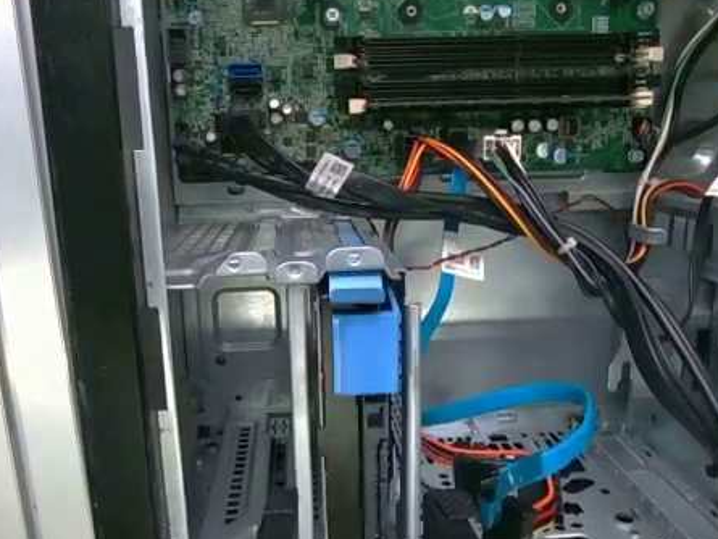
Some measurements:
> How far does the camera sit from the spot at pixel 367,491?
approximately 21.6 cm
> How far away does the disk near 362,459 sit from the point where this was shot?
approximately 21.4 cm
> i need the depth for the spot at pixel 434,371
approximately 37.4 cm
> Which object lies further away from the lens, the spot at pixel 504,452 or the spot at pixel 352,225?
the spot at pixel 504,452
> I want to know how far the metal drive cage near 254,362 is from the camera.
approximately 35.9 cm
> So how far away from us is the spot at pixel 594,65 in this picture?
approximately 32.2 cm
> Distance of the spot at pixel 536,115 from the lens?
approximately 32.5 cm
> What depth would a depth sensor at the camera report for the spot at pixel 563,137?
approximately 33.3 cm
